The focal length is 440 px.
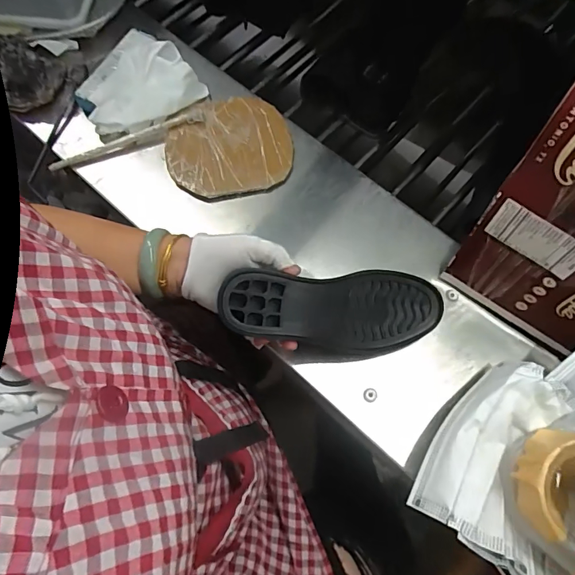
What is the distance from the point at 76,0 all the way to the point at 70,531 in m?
0.642

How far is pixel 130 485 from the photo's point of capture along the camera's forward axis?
0.868 ft

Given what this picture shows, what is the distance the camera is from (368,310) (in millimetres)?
443

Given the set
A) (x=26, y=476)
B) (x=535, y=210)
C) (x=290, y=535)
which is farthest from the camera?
(x=290, y=535)

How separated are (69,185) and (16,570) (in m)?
0.443

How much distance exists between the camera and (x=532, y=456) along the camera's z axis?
0.357m

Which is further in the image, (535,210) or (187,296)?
(187,296)

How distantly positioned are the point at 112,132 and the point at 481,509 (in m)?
0.567

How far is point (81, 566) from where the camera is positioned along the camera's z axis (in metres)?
0.219

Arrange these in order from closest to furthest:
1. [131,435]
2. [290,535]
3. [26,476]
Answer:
[26,476] → [131,435] → [290,535]

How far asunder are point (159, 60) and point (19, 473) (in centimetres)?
52.2

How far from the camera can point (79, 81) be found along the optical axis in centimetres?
56.5

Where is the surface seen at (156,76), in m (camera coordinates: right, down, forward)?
(-0.168, -0.273, 0.565)

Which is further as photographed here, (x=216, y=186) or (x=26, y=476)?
(x=216, y=186)

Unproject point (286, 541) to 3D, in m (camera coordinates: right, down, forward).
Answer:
(-0.002, 0.308, 0.531)

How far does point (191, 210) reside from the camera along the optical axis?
53.0 centimetres

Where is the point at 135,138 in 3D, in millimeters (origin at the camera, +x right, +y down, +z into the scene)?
(-191, -187, 552)

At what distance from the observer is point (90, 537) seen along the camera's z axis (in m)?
0.230

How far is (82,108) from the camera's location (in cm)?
55.9

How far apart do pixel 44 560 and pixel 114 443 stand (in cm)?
7.3

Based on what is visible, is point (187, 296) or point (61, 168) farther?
point (61, 168)

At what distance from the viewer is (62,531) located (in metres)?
0.222
